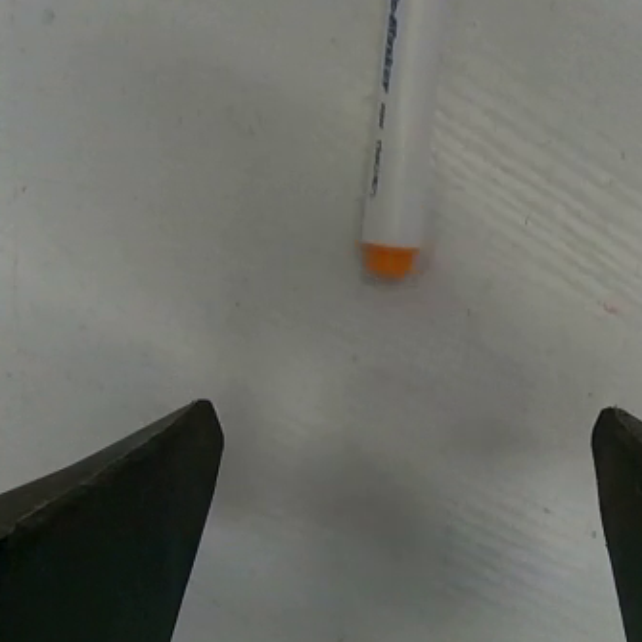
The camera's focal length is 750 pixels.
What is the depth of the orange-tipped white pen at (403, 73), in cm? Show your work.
Actual size ≈ 1.2 cm
Edges: (380, 71), (434, 76)
Apparent size = √((434 − 380)² + (76 − 71)²) = 54 px
Distance from the camera = focal length × actual size ÷ apparent size = 750 × 1.2 ÷ 54 = 16.7 cm
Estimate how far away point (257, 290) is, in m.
0.175
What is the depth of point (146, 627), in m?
0.116
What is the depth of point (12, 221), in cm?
16.9
